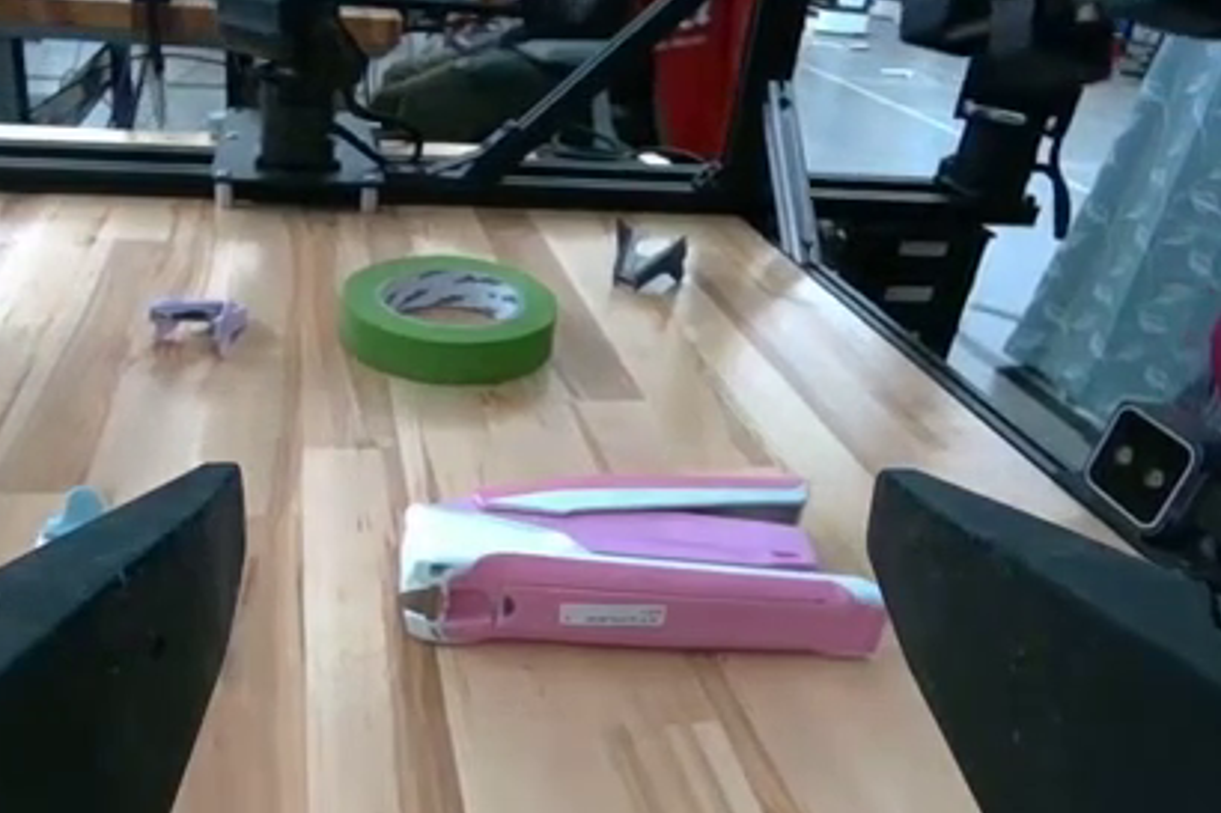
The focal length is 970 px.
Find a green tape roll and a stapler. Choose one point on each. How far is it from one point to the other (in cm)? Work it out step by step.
Green tape roll: at (439, 352), depth ≈ 50.2 cm
Stapler: at (591, 561), depth ≈ 33.0 cm
Difference across the image ≈ 9.4 cm
Depth difference = 50.2 − 33.0 = 17.2 cm
Total distance = √(difference across the image² + depth difference²) = √(9.4² + 17.2²) = 19.6 cm
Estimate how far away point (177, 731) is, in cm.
8.7
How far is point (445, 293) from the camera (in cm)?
56.7
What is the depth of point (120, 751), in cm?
7.6
